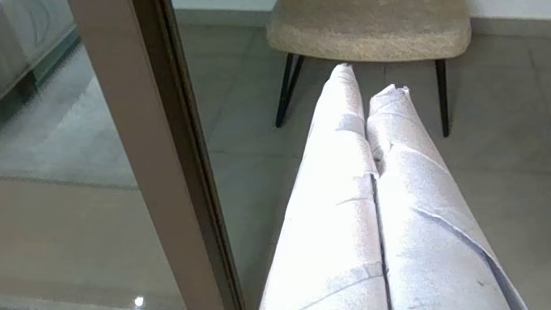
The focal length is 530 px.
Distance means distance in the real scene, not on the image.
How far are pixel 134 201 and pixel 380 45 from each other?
3.005ft

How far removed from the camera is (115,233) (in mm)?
928

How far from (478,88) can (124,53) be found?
153.2cm

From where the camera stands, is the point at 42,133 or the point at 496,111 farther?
the point at 496,111

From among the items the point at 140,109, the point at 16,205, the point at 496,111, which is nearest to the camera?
the point at 140,109

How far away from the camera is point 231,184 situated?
1638 mm

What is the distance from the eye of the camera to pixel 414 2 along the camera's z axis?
1.59 metres

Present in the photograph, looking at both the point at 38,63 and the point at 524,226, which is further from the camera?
the point at 524,226

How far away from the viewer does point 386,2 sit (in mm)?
1617

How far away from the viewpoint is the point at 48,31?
2.068 feet

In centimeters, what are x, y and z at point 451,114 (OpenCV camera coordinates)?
(60.7, -13.8, 176.2)

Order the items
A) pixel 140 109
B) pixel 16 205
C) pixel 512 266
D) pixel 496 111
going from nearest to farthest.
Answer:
pixel 140 109
pixel 16 205
pixel 512 266
pixel 496 111

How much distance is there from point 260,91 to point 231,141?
0.28 m

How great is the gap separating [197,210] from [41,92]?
27.0 centimetres

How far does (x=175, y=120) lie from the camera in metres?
0.70

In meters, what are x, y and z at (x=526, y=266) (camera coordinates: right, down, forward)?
(0.642, 0.288, 1.294)

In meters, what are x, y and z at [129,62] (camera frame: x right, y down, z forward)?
(-0.169, -0.107, 0.621)

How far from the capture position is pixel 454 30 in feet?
4.73

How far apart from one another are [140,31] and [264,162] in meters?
1.12

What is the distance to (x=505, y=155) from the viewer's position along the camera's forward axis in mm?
1586

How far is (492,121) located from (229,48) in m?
1.08

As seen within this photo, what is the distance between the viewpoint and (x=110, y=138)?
2.411 ft
